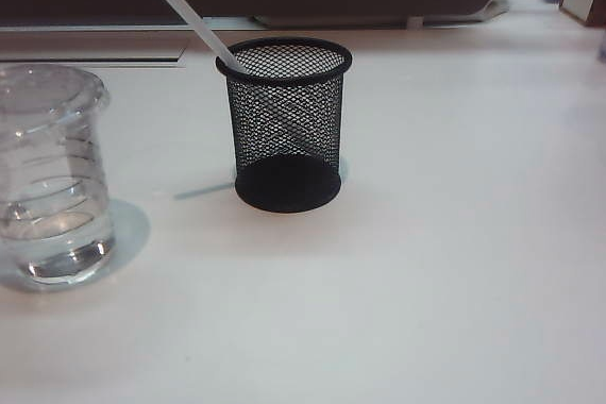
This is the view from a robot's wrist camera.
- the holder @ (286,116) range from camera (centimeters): 32.5
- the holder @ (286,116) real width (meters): 0.078
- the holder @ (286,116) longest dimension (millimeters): 128
